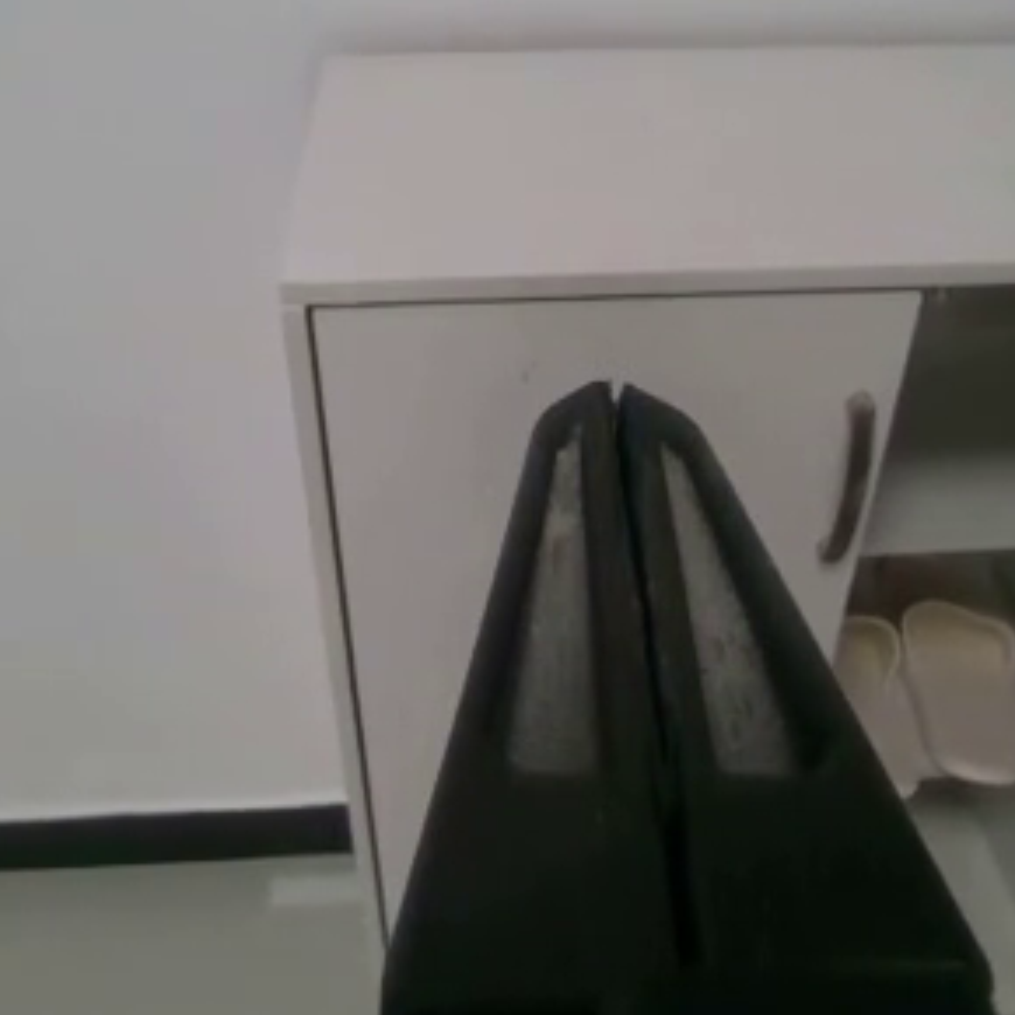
Suppose the picture is drawn on a screen starting at its top row. Which shows up first, the handle or the white slipper?
the handle
Towing the handle and the white slipper away from the lens together, is the white slipper the trailing one?
no
If the image were rotated by two quarter turns, would the white slipper sit on the left or right?
left
A scan reads the image's pixels row by row starting from the top. Which does it reach first, the white slipper or the handle?
the handle
In a camera coordinate system whose z axis points into the scene, would the handle sit at a lower z than the white slipper?
yes
